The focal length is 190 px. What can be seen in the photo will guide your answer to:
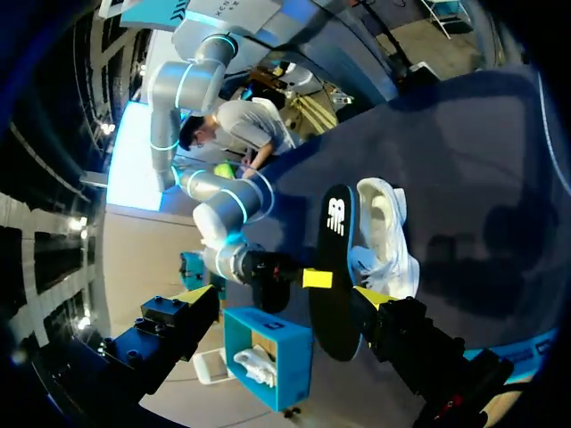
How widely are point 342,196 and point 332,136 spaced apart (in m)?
0.387

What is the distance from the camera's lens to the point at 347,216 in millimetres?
247

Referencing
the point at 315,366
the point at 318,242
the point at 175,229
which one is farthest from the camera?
the point at 175,229

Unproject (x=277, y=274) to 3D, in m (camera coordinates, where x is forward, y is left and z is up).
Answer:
(0.294, 0.011, -0.090)

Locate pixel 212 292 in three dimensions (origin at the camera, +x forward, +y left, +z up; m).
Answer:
(0.103, 0.043, -0.045)

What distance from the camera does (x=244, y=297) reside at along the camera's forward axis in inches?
32.87

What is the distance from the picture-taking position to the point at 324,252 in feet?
0.854

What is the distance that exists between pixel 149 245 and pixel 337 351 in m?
2.337

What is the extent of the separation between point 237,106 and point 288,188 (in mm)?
697

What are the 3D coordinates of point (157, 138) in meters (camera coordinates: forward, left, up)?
(0.430, 0.374, 0.236)

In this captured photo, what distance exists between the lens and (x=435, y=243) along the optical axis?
0.294 m

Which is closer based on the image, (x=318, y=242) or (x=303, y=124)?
(x=318, y=242)

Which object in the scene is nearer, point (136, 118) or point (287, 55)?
point (287, 55)

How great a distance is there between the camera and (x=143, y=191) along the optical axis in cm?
153.1

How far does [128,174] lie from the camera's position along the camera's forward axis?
134.2cm

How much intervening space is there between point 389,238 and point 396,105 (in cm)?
38.2

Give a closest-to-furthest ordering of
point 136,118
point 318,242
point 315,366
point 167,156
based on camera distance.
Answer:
point 318,242
point 315,366
point 167,156
point 136,118

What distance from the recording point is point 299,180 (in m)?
0.661

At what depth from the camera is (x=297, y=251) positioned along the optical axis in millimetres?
616

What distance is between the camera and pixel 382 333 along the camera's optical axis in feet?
0.204

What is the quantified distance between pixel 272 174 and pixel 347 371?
78.7 centimetres

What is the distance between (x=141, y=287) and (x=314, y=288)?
248.6 centimetres

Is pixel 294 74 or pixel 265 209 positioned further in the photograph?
pixel 294 74
